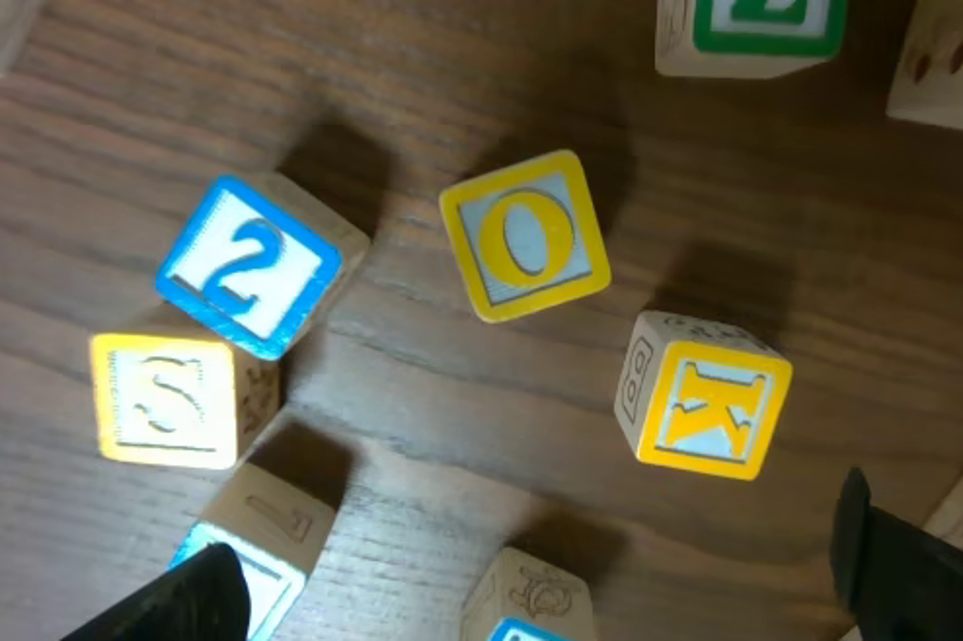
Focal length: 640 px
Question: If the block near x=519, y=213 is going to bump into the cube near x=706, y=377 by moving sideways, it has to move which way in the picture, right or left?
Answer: right

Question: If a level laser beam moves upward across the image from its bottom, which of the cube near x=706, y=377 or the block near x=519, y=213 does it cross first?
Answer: the cube

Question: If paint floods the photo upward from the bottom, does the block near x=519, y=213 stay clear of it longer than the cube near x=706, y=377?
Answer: yes

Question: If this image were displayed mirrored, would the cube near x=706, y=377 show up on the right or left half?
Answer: left

